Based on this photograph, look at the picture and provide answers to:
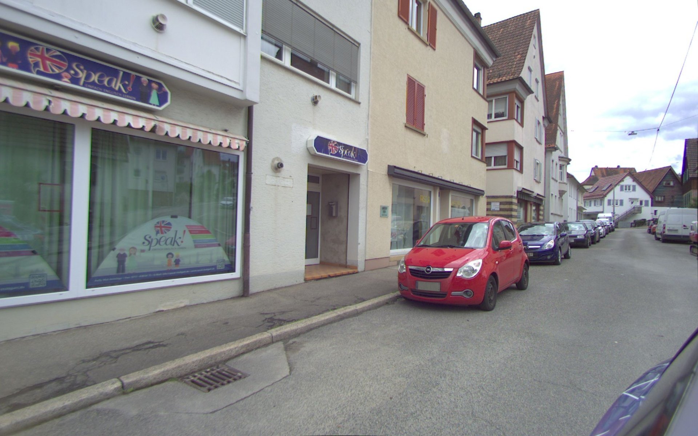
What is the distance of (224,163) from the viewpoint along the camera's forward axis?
6.34 meters

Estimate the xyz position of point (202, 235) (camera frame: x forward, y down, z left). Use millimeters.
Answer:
(5868, 335, 2310)

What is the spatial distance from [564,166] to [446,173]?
1182 inches

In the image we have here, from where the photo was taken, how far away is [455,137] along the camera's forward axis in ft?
46.1

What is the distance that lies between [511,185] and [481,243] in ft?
55.6

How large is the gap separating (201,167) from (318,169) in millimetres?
4139

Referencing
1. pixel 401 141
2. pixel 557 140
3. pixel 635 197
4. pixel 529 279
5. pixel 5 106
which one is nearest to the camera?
pixel 5 106

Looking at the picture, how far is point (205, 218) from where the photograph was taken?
6.04 m

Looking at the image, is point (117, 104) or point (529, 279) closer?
point (117, 104)

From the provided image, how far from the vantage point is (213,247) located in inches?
237

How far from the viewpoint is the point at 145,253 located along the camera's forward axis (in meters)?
5.17

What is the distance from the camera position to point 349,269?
8.90 metres

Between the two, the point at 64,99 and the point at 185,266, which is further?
the point at 185,266

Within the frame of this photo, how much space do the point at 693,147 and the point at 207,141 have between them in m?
59.6

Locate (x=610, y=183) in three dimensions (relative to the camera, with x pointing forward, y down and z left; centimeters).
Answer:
(6940, -560, -5109)

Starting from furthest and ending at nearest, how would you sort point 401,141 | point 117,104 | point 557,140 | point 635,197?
point 635,197 > point 557,140 > point 401,141 > point 117,104

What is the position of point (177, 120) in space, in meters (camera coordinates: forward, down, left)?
(5.30, -1.33, 2.45)

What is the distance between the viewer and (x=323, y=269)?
8.79 m

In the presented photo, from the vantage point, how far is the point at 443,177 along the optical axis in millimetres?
12681

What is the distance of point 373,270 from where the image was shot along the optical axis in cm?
943

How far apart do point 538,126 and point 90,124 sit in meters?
27.9

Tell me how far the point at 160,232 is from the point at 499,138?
832 inches

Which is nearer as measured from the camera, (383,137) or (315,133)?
(315,133)
